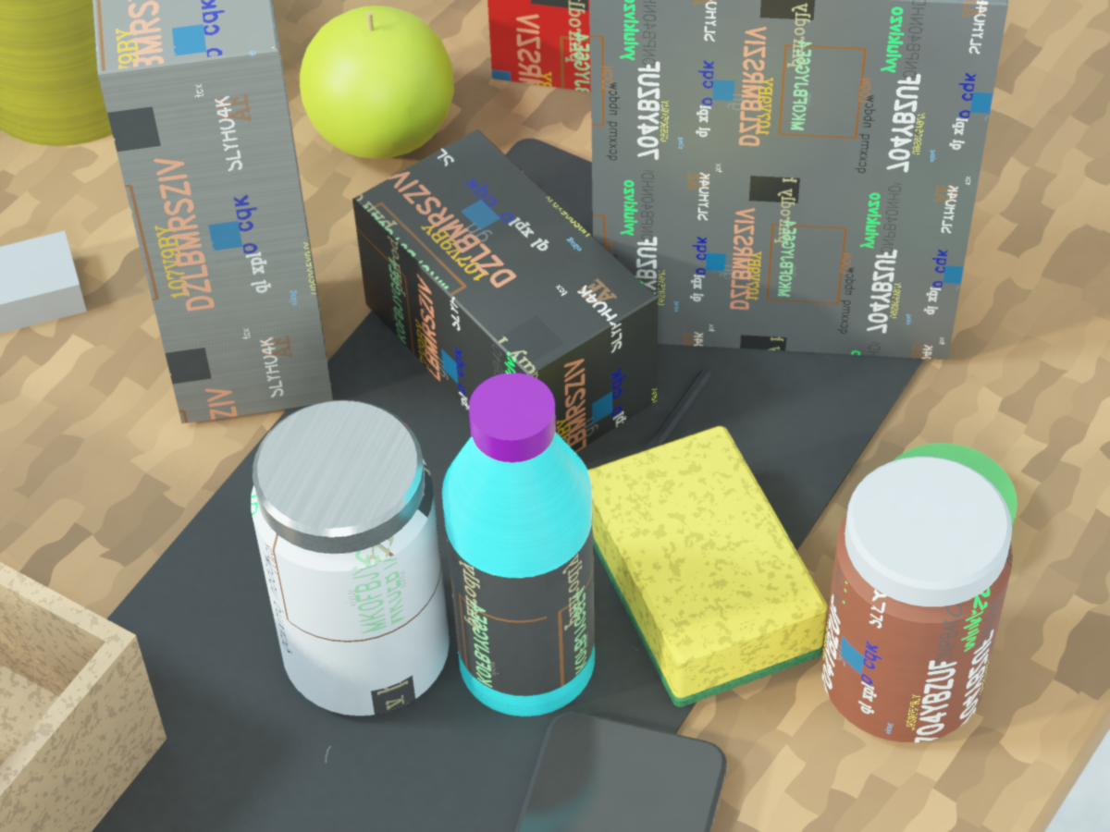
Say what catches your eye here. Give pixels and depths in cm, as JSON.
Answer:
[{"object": "jar", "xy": [916, 598], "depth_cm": 84.7}, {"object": "bottle", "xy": [520, 552], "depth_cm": 84.7}]

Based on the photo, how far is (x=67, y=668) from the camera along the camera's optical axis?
91.5cm

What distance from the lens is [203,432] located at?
3.383ft

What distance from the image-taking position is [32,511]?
1007mm

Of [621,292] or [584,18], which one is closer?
[621,292]

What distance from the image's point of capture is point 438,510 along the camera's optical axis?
0.999 meters

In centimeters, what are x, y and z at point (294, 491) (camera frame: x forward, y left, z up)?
(84.9, 9.4, -2.7)

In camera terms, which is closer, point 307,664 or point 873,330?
point 307,664

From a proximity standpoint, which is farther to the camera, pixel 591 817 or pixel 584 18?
pixel 584 18

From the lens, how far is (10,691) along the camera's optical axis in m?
0.945

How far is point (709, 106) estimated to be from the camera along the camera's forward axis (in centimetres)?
93.4

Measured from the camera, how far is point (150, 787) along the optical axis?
92.0 centimetres

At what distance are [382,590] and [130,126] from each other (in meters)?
0.199

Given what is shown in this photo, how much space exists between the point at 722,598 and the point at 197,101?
0.278m

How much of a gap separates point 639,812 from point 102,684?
0.681 feet

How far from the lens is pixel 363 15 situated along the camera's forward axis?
43.23 inches

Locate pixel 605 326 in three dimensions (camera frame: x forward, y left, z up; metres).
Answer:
(0.967, -0.021, 0.037)

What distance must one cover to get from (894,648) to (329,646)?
211 millimetres
